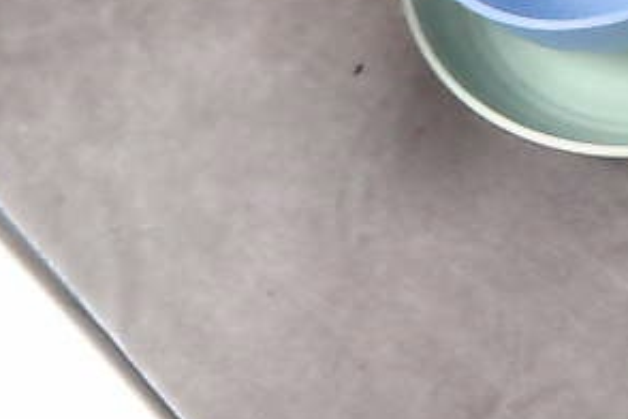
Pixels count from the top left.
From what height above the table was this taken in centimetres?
It's 30.7 centimeters up.
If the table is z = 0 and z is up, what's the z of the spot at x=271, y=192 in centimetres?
Its height is 0.0 centimeters.
